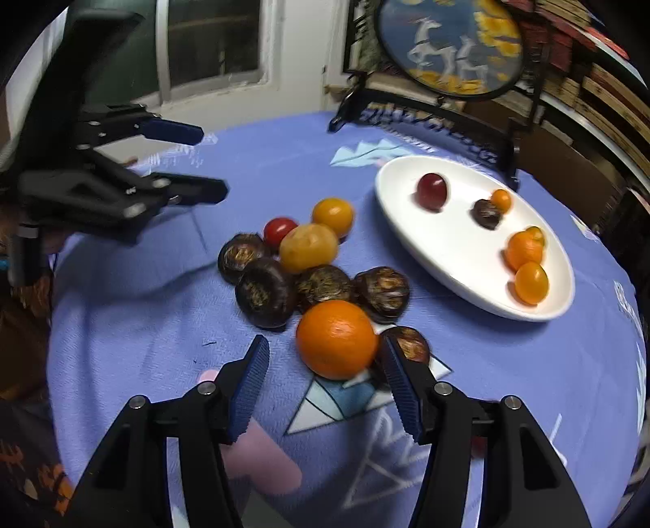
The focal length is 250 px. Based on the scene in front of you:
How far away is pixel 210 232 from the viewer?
0.216 metres

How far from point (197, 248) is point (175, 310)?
66 mm

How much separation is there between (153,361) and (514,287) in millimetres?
310

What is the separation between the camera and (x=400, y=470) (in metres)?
0.107

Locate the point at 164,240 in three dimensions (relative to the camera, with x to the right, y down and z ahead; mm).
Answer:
(-159, -35, 206)

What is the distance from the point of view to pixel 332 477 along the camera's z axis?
0.104 metres

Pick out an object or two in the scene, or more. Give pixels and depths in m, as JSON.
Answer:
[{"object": "white plate", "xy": [479, 293], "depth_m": 0.148}, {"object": "blue cloth", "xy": [163, 309], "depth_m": 0.159}, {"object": "yellow fruit", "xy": [308, 248], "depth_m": 0.165}]

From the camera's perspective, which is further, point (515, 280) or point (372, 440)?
point (515, 280)

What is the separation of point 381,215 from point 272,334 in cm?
16.6

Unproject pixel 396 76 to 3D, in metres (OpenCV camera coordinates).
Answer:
(0.387, -1.113, 1.024)

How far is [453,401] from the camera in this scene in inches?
2.63

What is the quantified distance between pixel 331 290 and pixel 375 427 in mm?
91

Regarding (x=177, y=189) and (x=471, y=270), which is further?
(x=471, y=270)

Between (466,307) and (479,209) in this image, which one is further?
(479,209)

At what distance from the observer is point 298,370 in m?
0.145

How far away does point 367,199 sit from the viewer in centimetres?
26.9

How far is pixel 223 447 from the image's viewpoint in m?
0.107

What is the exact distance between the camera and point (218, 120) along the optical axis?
0.992m
